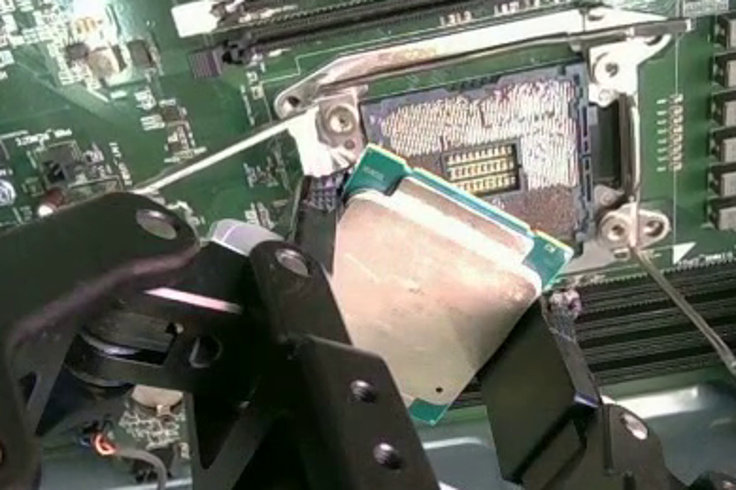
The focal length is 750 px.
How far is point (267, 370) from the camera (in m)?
0.10
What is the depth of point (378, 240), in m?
0.14
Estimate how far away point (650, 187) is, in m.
0.21
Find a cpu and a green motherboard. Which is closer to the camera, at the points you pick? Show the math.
Cpu: pixel (433, 283), depth: about 14.6 cm
Green motherboard: pixel (17, 42), depth: about 18.9 cm
Comparison: 14.6 < 18.9
Closer to the camera: cpu
